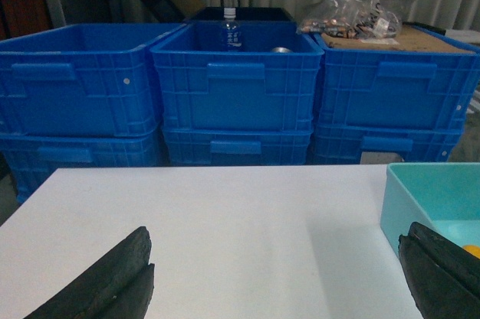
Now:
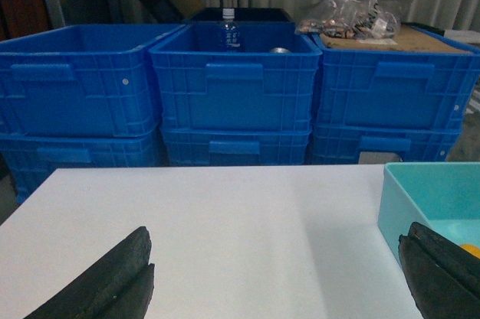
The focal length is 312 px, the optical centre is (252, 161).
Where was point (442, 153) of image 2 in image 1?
[444, 153]
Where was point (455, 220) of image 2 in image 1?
[458, 221]
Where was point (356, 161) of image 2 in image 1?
[358, 161]
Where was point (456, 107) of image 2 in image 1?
[458, 107]
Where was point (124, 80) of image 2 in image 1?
[125, 80]
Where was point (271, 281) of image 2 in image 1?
[274, 282]
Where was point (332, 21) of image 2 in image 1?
[334, 21]
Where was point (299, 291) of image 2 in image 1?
[302, 292]
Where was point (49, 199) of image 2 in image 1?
[50, 199]
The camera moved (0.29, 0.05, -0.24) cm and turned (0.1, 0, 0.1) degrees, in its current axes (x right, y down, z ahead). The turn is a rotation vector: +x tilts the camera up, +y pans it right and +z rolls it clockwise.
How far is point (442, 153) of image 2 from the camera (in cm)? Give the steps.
Match in image 1: (444, 153)
Lens distortion: small
With the camera's turn undone = (444, 153) rotated by (-0.1, 0, -0.1) degrees = (444, 153)
Shift in x = 444 - 442 = 2 px, too small to triangulate
Depth by eye ≈ 68.2 cm
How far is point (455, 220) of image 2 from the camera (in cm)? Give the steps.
Match in image 1: (458, 221)
Lens distortion: small
With the camera's turn undone = (458, 221) rotated by (-0.1, 0, -0.1) degrees = (458, 221)
Shift in x = 458 - 455 = 3 px, too small to triangulate
Depth by eye ≈ 47.0 cm
